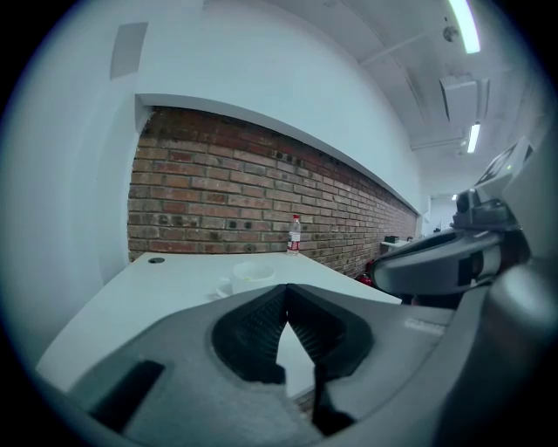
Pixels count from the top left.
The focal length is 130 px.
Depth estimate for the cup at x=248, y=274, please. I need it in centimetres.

32.7

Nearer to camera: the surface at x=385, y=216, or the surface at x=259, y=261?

surface at x=259, y=261

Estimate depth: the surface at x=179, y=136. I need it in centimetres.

45.1

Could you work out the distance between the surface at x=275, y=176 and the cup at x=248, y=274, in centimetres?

54.6

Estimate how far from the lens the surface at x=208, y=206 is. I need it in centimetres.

55.8

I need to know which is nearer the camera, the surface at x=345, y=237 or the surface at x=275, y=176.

surface at x=275, y=176

